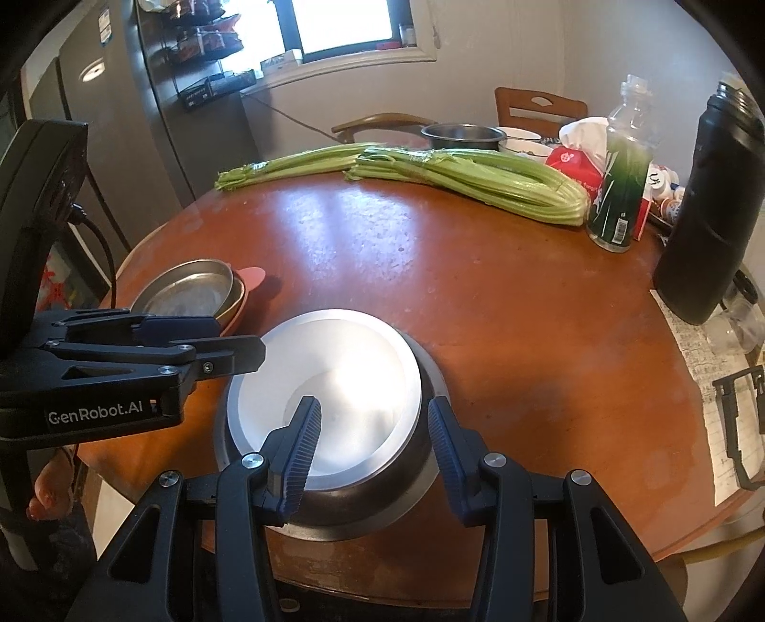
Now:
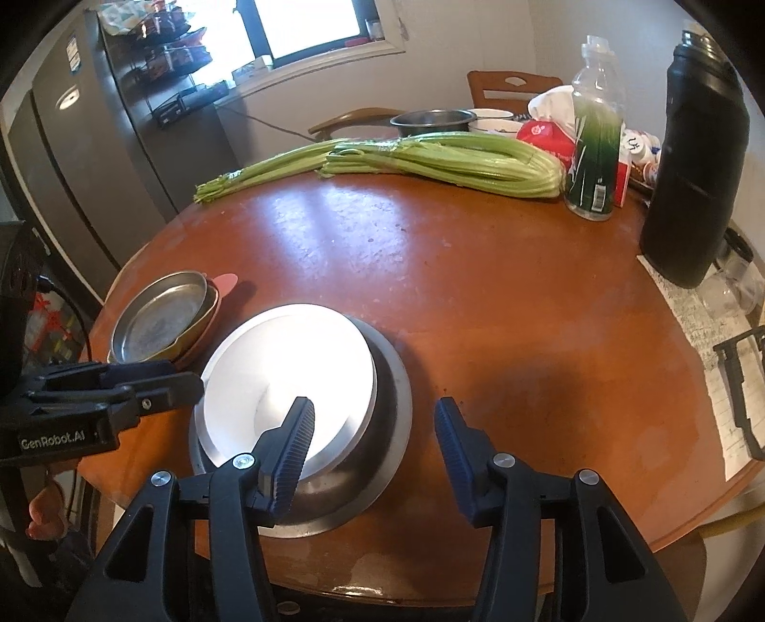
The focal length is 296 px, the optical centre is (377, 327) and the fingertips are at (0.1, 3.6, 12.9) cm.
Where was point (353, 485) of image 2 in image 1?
[384, 495]
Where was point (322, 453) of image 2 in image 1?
[363, 464]
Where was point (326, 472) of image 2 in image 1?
[360, 481]
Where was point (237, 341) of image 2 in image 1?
[284, 336]
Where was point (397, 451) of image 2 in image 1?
[431, 470]
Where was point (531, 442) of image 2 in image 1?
[549, 457]
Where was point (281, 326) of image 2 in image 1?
[334, 329]
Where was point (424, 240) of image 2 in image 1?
[453, 255]
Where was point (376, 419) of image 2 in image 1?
[416, 435]
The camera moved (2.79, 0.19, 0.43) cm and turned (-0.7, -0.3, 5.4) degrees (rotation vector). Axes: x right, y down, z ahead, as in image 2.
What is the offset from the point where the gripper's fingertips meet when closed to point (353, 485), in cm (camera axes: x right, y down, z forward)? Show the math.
In image 1: (384, 495)
Lens distortion: too large to triangulate
Estimated depth ≈ 12.4 cm
Right of the camera ≈ -1.2 cm
Down from the camera ≈ 7.4 cm
Offset = (right, down, depth) − fingertips = (-1.2, 7.4, 12.4) − (0.1, 3.6, 12.9) = (-1.3, 3.8, -0.5) cm
Would the fingertips close on that exact spot? no
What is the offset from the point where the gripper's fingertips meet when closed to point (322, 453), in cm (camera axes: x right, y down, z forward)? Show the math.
In image 1: (363, 464)
Lens distortion: too large to triangulate
Estimated depth ≈ 12.1 cm
Right of the camera ≈ -2.4 cm
Down from the camera ≈ 5.6 cm
Offset = (right, down, depth) − fingertips = (-2.4, 5.6, 12.1) − (0.1, 3.6, 12.9) = (-2.5, 2.0, -0.8) cm
Would the fingertips close on that exact spot? maybe
